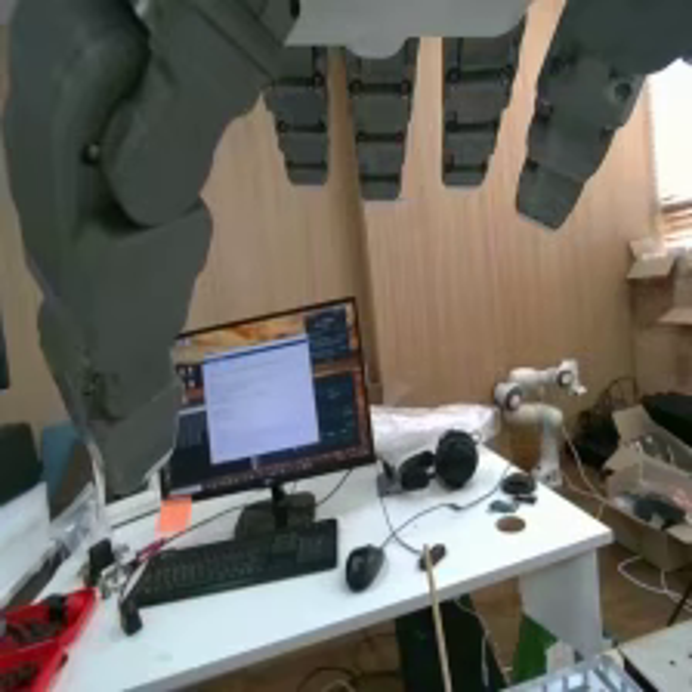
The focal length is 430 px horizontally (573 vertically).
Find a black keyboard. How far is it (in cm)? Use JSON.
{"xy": [223, 566], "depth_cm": 88.5}
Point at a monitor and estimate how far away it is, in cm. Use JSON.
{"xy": [273, 403], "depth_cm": 105.5}
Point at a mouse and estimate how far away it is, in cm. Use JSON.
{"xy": [362, 566], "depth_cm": 77.4}
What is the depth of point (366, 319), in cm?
275.7
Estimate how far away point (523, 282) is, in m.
2.786
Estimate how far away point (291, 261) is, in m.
2.700
